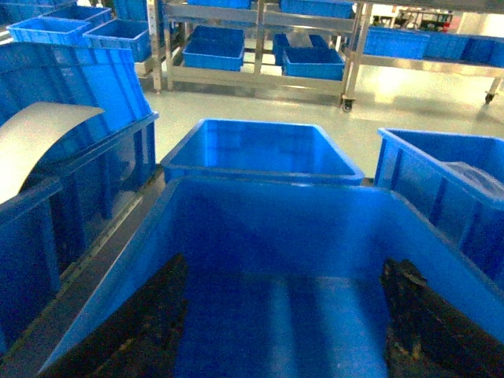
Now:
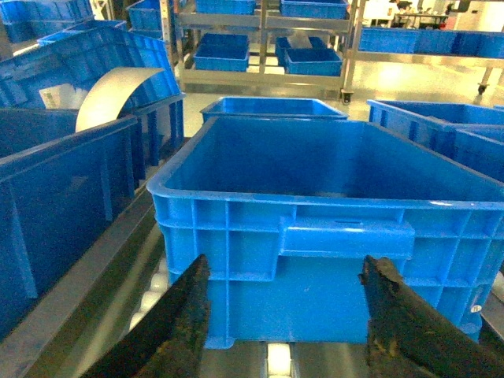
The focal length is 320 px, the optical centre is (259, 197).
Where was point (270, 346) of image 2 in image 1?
out of view
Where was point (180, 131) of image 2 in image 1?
[151, 157]
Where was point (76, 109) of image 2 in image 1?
out of view
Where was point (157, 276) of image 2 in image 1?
out of view
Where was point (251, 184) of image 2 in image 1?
[228, 264]
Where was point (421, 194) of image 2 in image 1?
out of view
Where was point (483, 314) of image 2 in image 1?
out of view
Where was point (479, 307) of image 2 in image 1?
out of view
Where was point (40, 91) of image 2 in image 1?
out of view
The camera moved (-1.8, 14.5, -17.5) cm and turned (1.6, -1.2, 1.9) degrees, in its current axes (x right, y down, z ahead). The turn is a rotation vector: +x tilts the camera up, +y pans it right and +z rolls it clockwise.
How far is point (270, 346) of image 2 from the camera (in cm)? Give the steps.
Match in image 1: out of view, so can't triangulate
Depth by eye: about 30.9 cm
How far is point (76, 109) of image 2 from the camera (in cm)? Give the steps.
Match in image 1: out of view, so can't triangulate
Depth by eye: about 60.7 cm
